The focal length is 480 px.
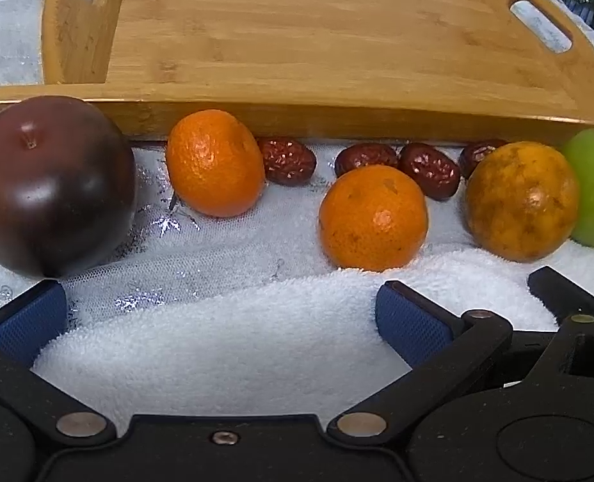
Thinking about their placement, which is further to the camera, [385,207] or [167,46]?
[167,46]

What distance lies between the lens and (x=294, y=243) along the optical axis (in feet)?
0.578

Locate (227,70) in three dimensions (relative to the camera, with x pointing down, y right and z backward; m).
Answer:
(-0.081, -0.032, -0.215)

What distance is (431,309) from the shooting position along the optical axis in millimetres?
119

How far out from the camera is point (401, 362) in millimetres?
150

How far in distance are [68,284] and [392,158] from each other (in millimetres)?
136

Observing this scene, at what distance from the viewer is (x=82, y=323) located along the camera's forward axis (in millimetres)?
139

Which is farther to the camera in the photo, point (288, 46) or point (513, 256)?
point (288, 46)

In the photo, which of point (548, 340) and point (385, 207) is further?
point (385, 207)

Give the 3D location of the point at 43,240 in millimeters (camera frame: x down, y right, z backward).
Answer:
(1, -74, -127)

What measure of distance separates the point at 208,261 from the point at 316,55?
0.133m

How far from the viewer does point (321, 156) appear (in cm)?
20.3

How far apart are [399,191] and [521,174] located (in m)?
0.052

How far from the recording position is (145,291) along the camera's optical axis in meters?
0.153

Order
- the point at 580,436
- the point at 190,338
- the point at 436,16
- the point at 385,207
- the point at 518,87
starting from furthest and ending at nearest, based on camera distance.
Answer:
the point at 436,16
the point at 518,87
the point at 385,207
the point at 190,338
the point at 580,436

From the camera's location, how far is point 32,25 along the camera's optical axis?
0.221 m

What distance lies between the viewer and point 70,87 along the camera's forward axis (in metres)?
0.159

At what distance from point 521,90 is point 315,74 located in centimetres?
13.9

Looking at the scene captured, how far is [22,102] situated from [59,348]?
8.4 centimetres

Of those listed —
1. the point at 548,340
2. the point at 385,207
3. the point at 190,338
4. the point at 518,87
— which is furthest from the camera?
the point at 518,87

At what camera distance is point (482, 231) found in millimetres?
184

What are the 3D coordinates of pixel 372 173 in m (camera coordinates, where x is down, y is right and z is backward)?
(-0.024, 0.027, -0.169)
